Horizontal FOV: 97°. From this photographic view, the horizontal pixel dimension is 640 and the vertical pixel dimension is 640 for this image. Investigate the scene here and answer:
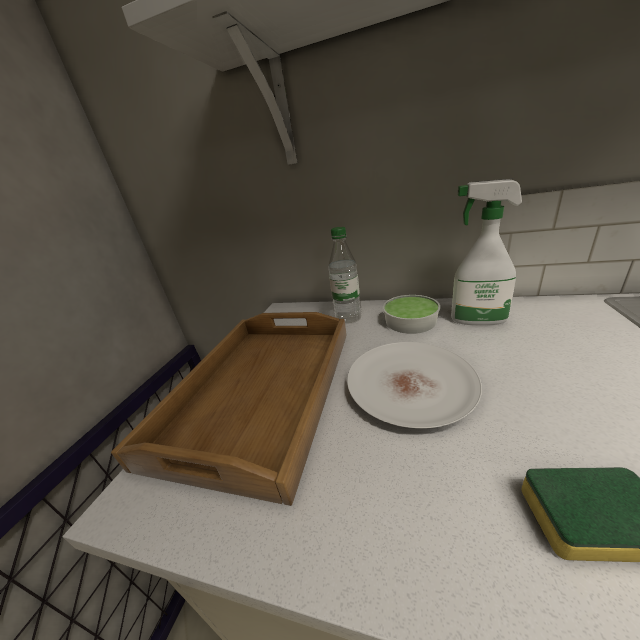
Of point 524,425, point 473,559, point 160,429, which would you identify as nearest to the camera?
point 473,559

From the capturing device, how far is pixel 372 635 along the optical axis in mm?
221

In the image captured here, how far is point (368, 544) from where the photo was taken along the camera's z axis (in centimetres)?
27.4

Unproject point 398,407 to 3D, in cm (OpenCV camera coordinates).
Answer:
(11.5, 12.8, 40.9)

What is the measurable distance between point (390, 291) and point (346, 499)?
0.525 m

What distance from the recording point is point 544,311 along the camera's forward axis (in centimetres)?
58.4

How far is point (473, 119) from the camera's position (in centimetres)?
52.4

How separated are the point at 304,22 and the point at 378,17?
130 millimetres

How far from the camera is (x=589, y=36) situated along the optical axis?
0.441 m

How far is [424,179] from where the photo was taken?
0.590 m

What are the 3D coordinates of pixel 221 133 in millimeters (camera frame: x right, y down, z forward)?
(-228, -432, 647)

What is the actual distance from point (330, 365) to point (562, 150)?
22.85 inches

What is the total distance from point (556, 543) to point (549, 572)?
0.024m

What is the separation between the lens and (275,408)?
442mm

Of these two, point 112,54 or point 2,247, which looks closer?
point 2,247

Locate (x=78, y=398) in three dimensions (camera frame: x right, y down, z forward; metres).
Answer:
(-0.594, 0.193, 0.686)

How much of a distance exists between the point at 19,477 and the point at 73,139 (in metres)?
0.774

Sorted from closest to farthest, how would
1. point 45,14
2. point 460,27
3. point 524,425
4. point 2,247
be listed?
point 524,425
point 460,27
point 2,247
point 45,14

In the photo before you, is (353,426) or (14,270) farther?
(14,270)

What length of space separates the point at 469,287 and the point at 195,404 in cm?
54.8

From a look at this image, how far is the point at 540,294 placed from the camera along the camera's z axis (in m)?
0.638

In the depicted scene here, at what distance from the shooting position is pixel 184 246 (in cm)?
82.5

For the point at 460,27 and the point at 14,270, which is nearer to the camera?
the point at 460,27
